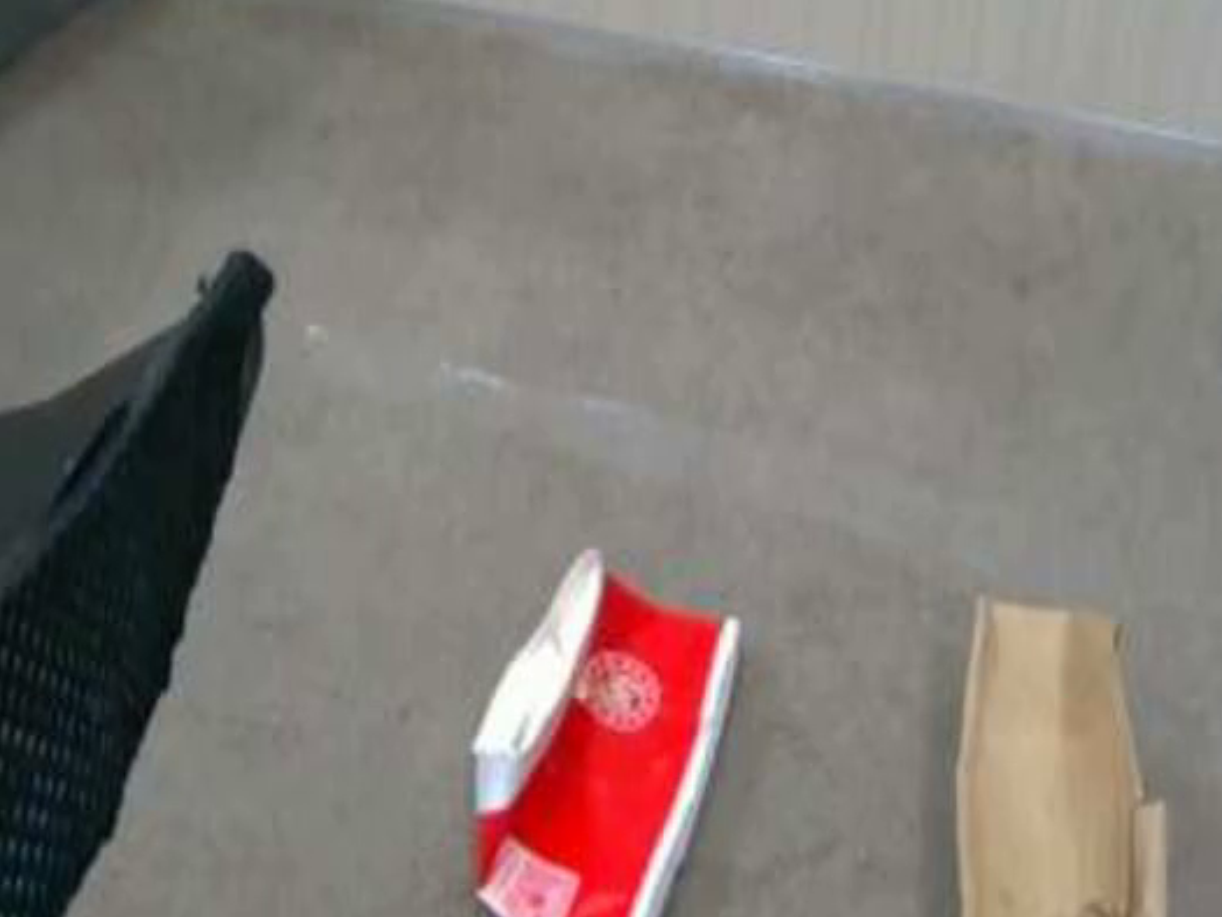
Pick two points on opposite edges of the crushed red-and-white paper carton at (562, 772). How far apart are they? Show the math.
True span ≈ 10.1 cm
Endpoints: (475, 739), (692, 821)
Span in the image = √((692 - 475)² + (821 - 739)²) = 232 px
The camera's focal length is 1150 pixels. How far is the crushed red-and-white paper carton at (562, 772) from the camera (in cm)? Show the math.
Distance from the camera = focal length · true span / span in the image = 1150 · 10.1 / 232 = 50.1 cm
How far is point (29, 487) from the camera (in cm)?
9.1
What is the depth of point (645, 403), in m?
0.718
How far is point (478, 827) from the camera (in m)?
0.481
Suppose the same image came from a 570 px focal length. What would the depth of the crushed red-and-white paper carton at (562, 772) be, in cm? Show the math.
Distance from the camera = focal length · true span / span in the image = 570 · 10.1 / 232 = 24.8 cm
